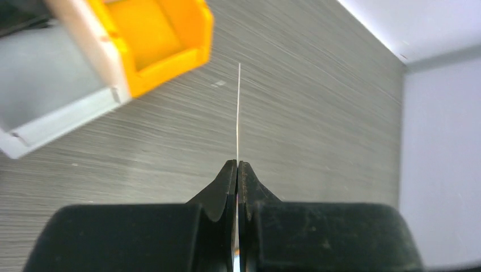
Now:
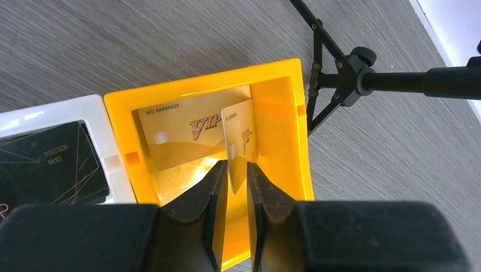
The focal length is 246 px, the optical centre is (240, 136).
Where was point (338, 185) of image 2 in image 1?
[238, 38]
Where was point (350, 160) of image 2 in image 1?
[239, 19]
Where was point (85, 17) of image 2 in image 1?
out of view
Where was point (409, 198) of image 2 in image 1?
[301, 51]
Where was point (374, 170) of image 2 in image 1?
[262, 28]
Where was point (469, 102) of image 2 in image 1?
out of view
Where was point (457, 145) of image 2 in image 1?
[320, 11]
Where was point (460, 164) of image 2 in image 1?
[329, 26]
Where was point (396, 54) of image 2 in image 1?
out of view
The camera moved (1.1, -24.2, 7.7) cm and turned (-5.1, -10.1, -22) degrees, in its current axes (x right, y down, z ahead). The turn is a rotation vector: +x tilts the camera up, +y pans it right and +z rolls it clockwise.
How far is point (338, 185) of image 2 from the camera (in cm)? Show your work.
In image 1: (238, 38)
Lens distortion: small
Corrected for the turn = (238, 38) rotated by (5.1, 10.1, 22) degrees = (326, 24)
Parallax in y = 24 − 185 = -161 px
Pixels from centre = 24 − 136 = -112 px
Depth = (focal length × move down − pixels from centre × move ahead) ÷ parallax = (246 × (-24.2) − (-112) × 7.7) ÷ (-161) = (-5953.2 − (-862.4)) ÷ (-161) = -5090.8 ÷ (-161) = 31.6 cm
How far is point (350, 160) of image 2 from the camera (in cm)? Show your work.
In image 1: (239, 19)
Lens distortion: small
Corrected for the turn = (239, 19) rotated by (5.1, 10.1, 22) degrees = (335, 5)
Parallax in y = 5 − 160 = -155 px
Pixels from centre = 5 − 136 = -131 px
Depth = (focal length × move down − pixels from centre × move ahead) ÷ parallax = (246 × (-24.2) − (-131) × 7.7) ÷ (-155) = (-5953.2 − (-1008.7)) ÷ (-155) = -4944.5 ÷ (-155) = 31.9 cm
